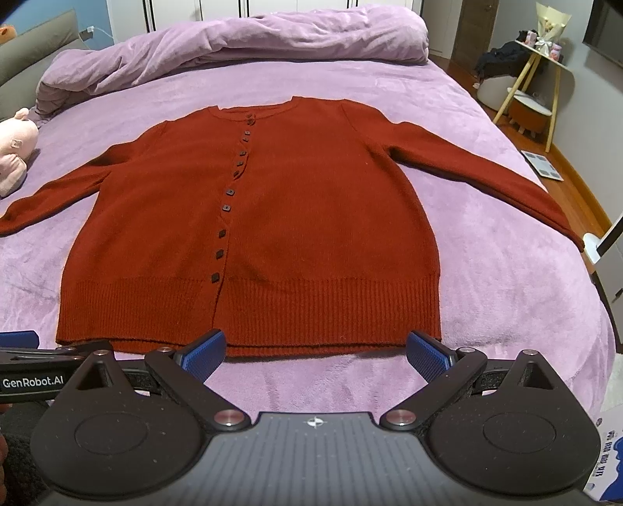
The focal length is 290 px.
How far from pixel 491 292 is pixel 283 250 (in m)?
0.227

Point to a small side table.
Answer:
[549, 59]

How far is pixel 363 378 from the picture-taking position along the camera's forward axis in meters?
0.242

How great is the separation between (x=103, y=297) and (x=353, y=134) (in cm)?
43.4

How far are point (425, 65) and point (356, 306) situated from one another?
3.198 ft

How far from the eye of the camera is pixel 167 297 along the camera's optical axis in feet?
0.879

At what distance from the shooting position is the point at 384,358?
0.831ft

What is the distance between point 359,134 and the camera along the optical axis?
0.443 metres

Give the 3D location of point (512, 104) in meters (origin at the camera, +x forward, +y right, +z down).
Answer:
(1.466, 1.387, -1.124)

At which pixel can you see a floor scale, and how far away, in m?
(543, 166), 1.337 m

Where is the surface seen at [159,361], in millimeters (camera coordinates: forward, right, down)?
(78, -49, 31)

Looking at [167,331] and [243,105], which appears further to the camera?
[243,105]

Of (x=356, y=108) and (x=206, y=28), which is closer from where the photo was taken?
(x=356, y=108)

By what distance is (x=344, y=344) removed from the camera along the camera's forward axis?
0.826 feet

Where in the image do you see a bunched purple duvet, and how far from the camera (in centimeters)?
(234, 47), 72.6 centimeters

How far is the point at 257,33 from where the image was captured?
687 millimetres

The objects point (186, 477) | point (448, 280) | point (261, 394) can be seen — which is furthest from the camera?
point (448, 280)

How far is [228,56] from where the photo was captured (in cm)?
76.0

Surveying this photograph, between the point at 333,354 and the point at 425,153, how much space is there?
0.336 metres

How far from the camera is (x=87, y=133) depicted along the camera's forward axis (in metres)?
0.541
